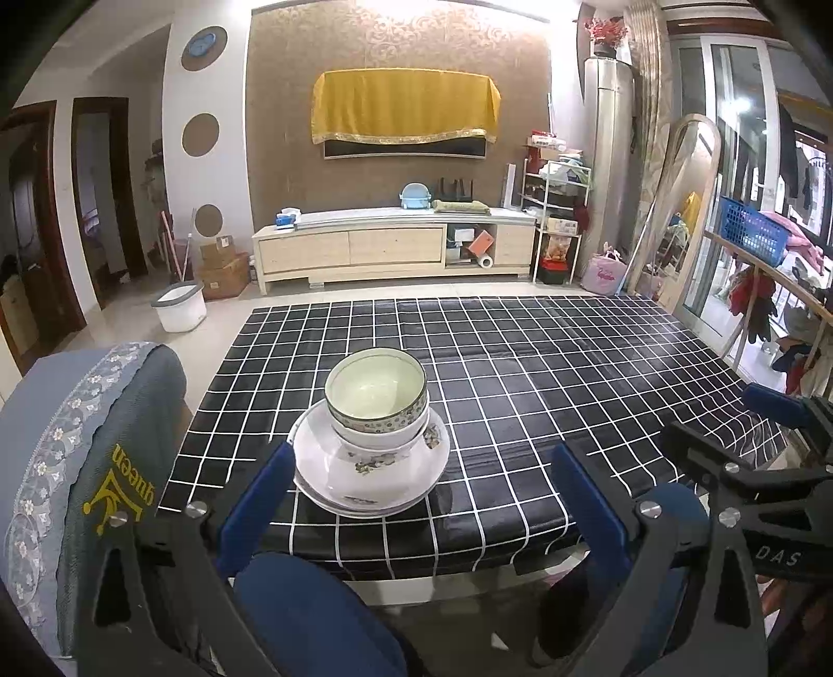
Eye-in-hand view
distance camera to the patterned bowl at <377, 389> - 317 mm
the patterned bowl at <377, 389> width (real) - 101 mm
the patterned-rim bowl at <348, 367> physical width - 101 mm
